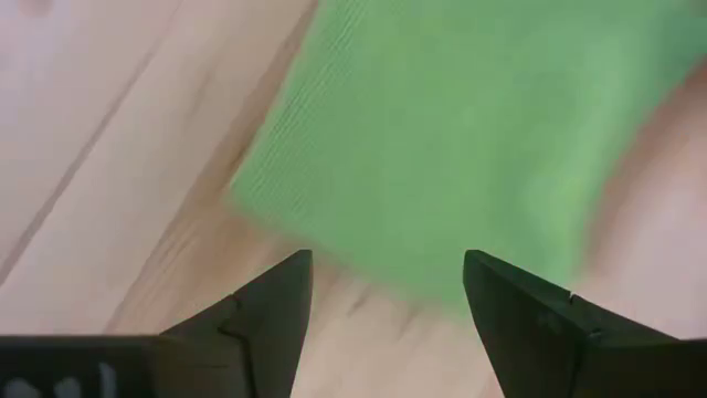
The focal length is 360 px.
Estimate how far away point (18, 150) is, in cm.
14.9
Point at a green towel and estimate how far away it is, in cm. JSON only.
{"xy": [462, 108], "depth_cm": 18.2}
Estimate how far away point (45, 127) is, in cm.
15.0
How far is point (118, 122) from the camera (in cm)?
15.5
